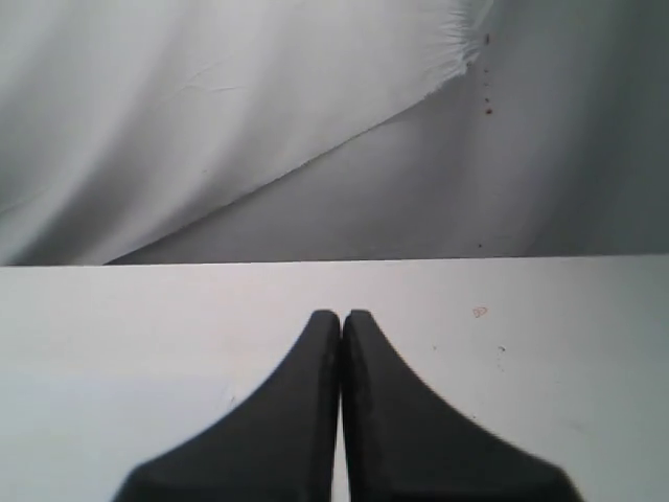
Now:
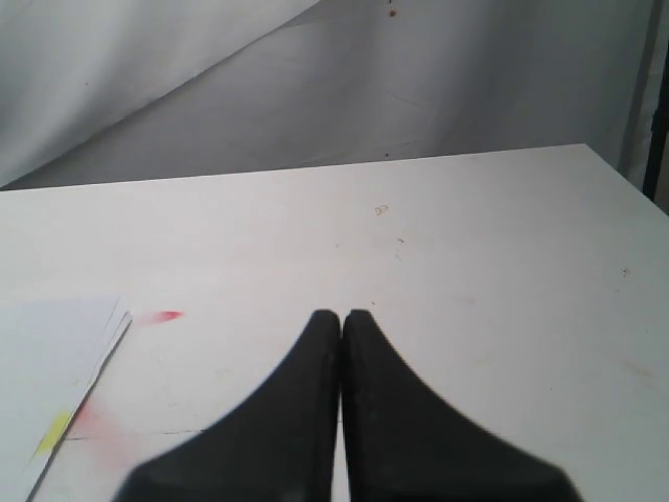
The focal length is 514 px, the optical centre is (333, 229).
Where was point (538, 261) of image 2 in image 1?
[656, 386]
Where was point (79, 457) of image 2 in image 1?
out of view
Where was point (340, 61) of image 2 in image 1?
[437, 155]
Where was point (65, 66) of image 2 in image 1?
[188, 155]
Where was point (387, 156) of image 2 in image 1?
[480, 247]
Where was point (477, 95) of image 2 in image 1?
[577, 192]
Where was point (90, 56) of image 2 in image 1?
[210, 147]
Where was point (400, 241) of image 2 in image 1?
[502, 348]
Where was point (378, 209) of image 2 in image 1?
[477, 311]
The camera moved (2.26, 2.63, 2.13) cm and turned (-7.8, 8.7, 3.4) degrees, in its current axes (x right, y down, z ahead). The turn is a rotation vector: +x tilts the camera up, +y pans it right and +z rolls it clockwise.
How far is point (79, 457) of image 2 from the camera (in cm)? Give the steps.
Match in image 1: out of view, so can't triangulate
Estimated depth ≈ 32.5 cm
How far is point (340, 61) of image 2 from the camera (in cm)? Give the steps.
Match in image 1: (437, 155)
Lens distortion: small
Corrected for the turn = (437, 155) rotated by (7.8, -8.7, -3.4) degrees = (353, 80)
Disparity in y = 80 − 61 = 19 px
Pixels from centre = 80 − 229 = -149 px
Depth = (focal length × move down − pixels from centre × move ahead) ÷ disparity = (514 × 2.63 − (-149) × 2.13) ÷ 19 = (1351.82 − (-317.37)) ÷ 19 = 1669.19 ÷ 19 = 87.9 cm
